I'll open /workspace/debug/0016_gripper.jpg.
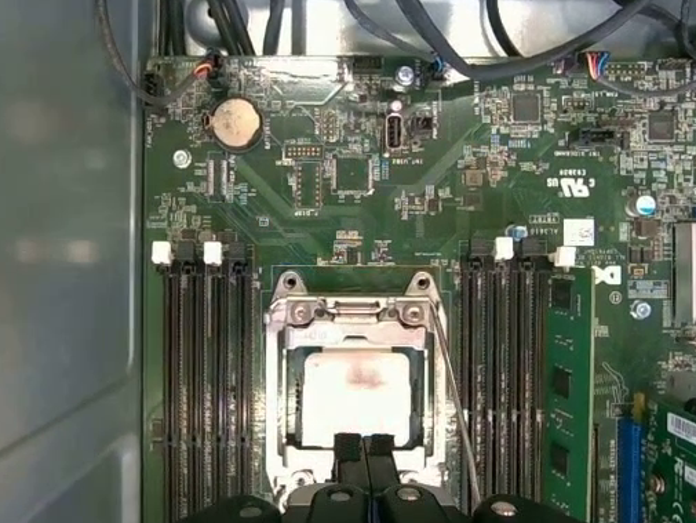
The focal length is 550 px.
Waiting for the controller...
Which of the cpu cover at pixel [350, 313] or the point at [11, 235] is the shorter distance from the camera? the point at [11, 235]
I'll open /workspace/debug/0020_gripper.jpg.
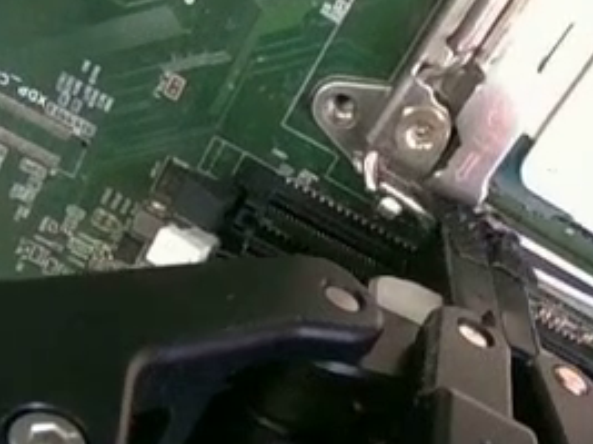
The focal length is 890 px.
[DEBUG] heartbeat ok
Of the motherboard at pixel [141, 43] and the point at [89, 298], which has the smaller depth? the point at [89, 298]
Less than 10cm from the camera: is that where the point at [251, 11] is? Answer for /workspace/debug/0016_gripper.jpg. no
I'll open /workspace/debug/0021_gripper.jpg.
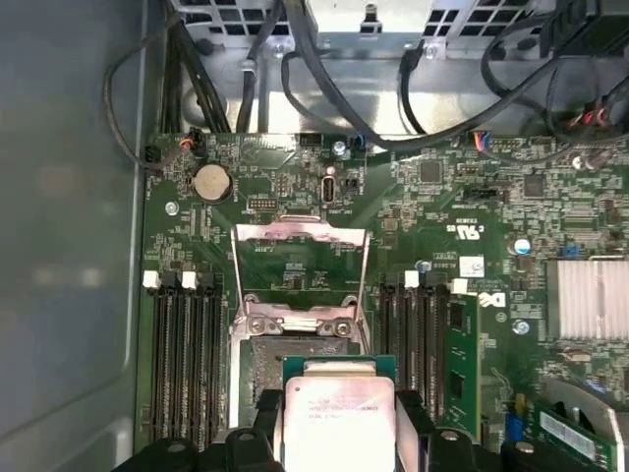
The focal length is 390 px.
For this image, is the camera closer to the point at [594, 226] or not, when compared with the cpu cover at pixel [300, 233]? no
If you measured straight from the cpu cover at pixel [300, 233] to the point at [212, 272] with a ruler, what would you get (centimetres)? roughly 6.4cm
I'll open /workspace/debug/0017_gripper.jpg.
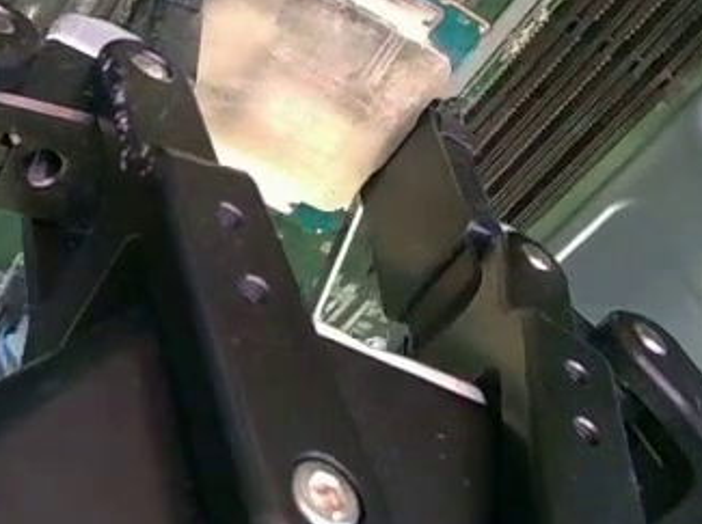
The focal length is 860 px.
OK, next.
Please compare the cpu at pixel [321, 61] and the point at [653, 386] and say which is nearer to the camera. the point at [653, 386]
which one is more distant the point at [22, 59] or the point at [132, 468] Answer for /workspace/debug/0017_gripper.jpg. the point at [22, 59]
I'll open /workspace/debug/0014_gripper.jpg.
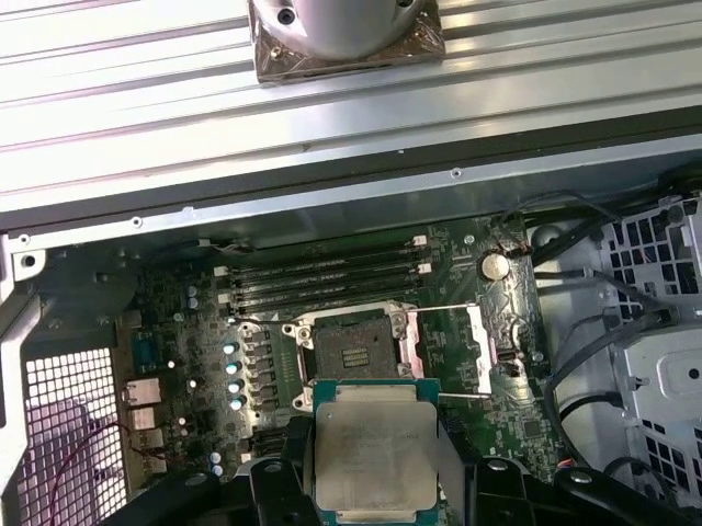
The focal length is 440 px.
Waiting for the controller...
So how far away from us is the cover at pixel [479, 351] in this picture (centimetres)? roughly 32.4cm
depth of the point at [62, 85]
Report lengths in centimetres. roughly 35.8cm
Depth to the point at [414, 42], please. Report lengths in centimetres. roughly 35.5cm
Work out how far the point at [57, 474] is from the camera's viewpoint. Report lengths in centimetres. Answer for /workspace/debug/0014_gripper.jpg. roughly 22.8cm
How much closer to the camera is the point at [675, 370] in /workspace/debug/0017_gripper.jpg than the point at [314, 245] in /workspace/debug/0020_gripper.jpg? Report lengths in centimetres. 3.4cm
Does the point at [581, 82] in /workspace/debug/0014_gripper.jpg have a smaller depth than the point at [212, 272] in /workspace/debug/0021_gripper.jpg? no
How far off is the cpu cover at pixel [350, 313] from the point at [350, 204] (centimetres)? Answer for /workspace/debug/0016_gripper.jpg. roughly 4.5cm
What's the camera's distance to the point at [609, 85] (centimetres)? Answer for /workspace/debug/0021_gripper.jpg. roughly 20.9cm
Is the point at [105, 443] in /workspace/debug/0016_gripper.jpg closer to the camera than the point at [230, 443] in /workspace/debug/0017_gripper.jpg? no
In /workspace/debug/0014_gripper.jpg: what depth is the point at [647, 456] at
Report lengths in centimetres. roughly 32.1cm
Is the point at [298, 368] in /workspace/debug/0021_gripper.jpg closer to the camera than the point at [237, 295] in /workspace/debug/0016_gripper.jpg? yes
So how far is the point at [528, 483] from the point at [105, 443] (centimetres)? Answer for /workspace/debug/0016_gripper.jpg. roughly 17.0cm
